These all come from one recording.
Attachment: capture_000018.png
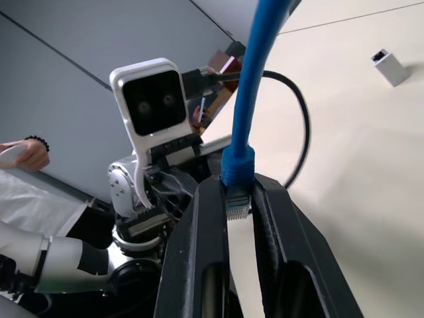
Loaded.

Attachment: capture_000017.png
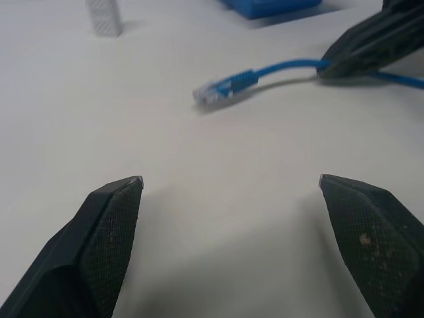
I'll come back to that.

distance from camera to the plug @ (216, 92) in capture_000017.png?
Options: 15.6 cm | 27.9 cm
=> 15.6 cm
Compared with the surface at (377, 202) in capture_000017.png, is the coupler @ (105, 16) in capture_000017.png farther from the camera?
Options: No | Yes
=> Yes
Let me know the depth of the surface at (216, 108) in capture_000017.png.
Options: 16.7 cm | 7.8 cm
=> 16.7 cm
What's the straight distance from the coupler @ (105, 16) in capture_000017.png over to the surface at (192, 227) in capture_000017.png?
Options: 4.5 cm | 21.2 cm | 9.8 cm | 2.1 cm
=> 21.2 cm
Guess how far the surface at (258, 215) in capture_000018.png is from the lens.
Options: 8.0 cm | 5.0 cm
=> 8.0 cm
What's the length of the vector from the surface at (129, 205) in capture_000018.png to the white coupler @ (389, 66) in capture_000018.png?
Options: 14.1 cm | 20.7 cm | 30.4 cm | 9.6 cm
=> 30.4 cm
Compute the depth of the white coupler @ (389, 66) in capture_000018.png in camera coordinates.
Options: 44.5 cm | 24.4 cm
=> 24.4 cm
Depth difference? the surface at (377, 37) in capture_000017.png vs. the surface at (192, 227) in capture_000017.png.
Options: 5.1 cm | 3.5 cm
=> 5.1 cm
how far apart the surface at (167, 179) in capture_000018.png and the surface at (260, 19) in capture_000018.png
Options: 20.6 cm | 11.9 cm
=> 11.9 cm
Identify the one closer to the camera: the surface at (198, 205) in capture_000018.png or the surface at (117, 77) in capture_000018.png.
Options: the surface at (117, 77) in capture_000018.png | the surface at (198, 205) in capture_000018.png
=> the surface at (198, 205) in capture_000018.png
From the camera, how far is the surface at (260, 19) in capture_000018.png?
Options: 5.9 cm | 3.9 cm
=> 5.9 cm
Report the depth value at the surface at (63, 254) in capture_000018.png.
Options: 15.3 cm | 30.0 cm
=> 30.0 cm
